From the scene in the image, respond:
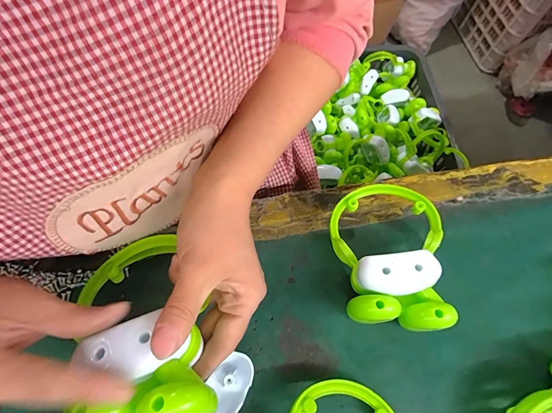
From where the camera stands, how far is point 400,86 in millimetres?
797

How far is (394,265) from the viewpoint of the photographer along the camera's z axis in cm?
27.0

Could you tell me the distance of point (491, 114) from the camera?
137.6 cm

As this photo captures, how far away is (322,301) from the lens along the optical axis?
30.5 centimetres

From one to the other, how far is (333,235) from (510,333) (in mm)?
184

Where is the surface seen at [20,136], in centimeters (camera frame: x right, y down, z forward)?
(-12.0, -3.3, 15.0)

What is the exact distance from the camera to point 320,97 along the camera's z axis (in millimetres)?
261

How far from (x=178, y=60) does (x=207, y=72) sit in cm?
1.8

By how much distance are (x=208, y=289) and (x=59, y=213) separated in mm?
98

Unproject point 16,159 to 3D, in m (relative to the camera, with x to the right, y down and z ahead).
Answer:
(-0.123, -0.022, 0.151)

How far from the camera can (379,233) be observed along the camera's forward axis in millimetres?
333

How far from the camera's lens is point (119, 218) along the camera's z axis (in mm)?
221

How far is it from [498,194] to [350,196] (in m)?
0.17

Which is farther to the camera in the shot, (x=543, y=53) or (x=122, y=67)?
(x=543, y=53)

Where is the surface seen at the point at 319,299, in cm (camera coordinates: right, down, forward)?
(4.0, 8.7, 30.5)

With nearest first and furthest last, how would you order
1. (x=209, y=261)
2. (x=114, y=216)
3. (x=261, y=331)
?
(x=209, y=261)
(x=114, y=216)
(x=261, y=331)

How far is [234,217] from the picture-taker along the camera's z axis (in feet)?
0.70

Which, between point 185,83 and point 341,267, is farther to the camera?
point 341,267

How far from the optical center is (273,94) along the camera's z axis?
0.794 ft

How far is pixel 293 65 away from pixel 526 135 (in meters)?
1.44

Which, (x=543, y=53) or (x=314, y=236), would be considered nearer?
(x=314, y=236)

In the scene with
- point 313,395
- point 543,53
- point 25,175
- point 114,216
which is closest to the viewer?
point 25,175

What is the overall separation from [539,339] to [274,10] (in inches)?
14.02
